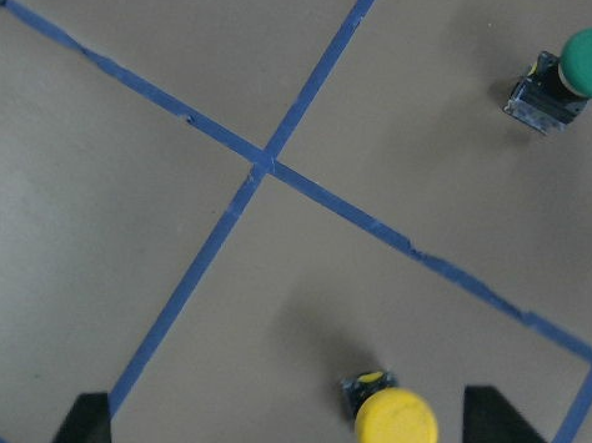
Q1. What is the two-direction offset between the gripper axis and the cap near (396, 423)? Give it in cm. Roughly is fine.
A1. Right: 6 cm; down: 7 cm

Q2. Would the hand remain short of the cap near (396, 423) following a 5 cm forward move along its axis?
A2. Yep

